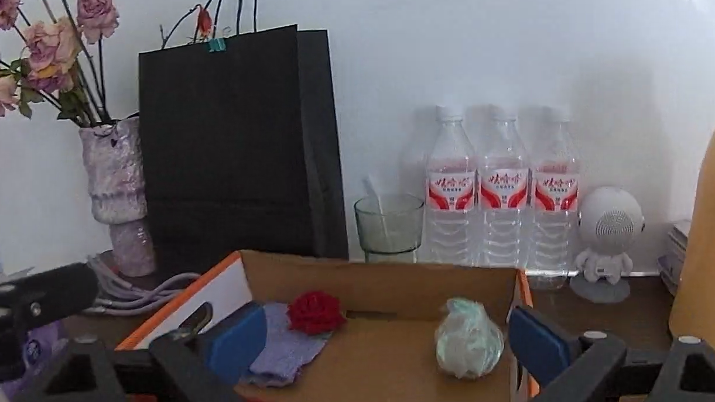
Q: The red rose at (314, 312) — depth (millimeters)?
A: 442 mm
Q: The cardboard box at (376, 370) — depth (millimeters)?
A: 392 mm
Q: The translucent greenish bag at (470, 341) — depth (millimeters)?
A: 348 mm
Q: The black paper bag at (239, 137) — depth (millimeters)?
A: 474 mm
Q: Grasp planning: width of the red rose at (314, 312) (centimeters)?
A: 5.5 cm
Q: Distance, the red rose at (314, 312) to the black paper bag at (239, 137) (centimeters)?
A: 21.3 cm
